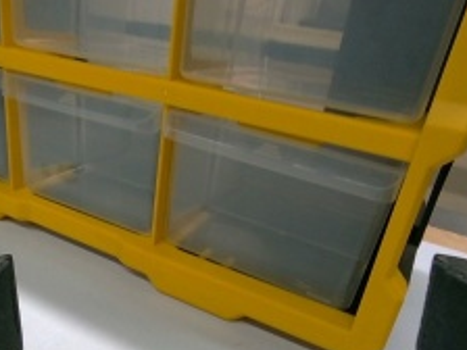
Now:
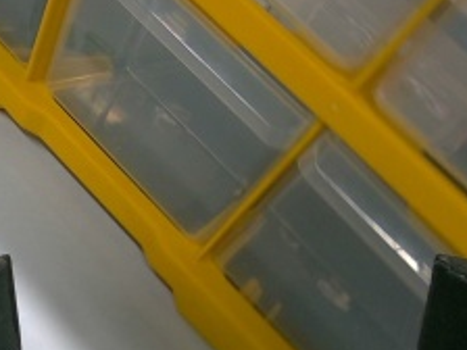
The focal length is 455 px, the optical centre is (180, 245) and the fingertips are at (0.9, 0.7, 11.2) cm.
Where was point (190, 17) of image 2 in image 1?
[80, 94]
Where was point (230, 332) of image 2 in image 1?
[197, 283]
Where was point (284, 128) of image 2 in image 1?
[146, 117]
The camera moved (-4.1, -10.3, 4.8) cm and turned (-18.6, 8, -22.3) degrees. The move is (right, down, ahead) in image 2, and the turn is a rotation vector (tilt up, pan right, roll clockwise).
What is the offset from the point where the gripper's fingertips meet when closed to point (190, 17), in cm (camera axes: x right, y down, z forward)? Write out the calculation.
In image 1: (80, 94)
Lens distortion: small
Corrected for the turn = (80, 94) rotated by (18.6, -8, 22.3) degrees = (99, -154)
Parallax in y = -154 - 17 = -171 px
Pixels from centre = -154 - 245 = -399 px
Depth = (focal length * move down - pixels from centre * move ahead) / parallax = (455 * (-10.3) - (-399) * 4.8) / (-171) = (-4686.5 - (-1915.2)) / (-171) = -2771.3 / (-171) = 16.2 cm
Right of the camera = (x - centre x) * depth / focal length = (190 - 180) * 16.2 / 455 = 0.4 cm
Down from the camera = (y - centre y) * depth / focal length = (17 - 245) * 16.2 / 455 = -8.1 cm
Offset = (right, down, depth) - fingertips = (0.4, -8.1, 16.2) - (0.9, 0.7, 11.2) = (-0.5, -8.8, 5.0) cm
Between the fingers? no
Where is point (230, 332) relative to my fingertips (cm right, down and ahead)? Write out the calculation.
In image 1: (197, 283)
Lens distortion: small
Corrected for the turn = (197, 283) rotated by (18.6, -8, 22.3) degrees = (147, 128)
Parallax in y = 128 - 332 = -204 px
Pixels from centre = 128 - 245 = -117 px
Depth = (focal length * move down - pixels from centre * move ahead) / parallax = (455 * (-10.3) - (-117) * 4.8) / (-204) = (-4686.5 - (-561.6)) / (-204) = -4124.9 / (-204) = 20.2 cm
Right of the camera = (x - centre x) * depth / focal length = (230 - 180) * 20.2 / 455 = 2.2 cm
Down from the camera = (y - centre y) * depth / focal length = (332 - 245) * 20.2 / 455 = 3.9 cm
Offset = (right, down, depth) - fingertips = (2.2, 3.9, 20.2) - (0.9, 0.7, 11.2) = (1.3, 3.2, 9.0) cm
Between the fingers? no
